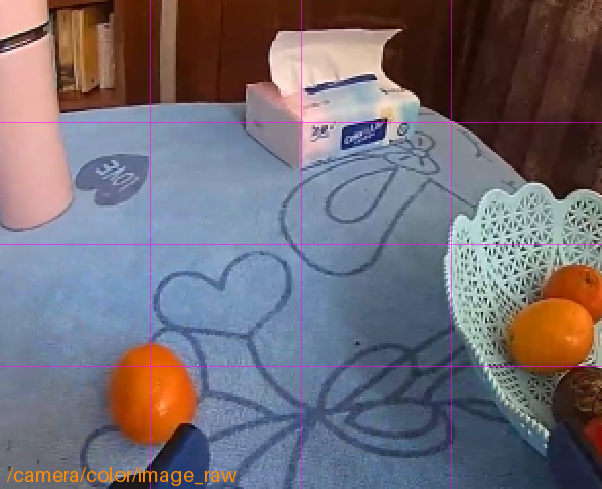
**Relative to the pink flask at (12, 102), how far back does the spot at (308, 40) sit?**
0.111 m.

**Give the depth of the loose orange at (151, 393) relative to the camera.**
0.170 m.

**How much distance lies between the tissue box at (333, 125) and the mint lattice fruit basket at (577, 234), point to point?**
0.199 m.

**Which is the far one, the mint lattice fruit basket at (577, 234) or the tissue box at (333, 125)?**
The tissue box.

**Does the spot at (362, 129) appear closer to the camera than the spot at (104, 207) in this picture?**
No.

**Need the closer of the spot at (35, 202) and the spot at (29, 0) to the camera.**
The spot at (29, 0).

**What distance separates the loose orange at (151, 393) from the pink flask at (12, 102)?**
0.208 m.

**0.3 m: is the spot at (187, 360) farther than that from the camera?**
No.

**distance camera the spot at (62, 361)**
0.210 m.

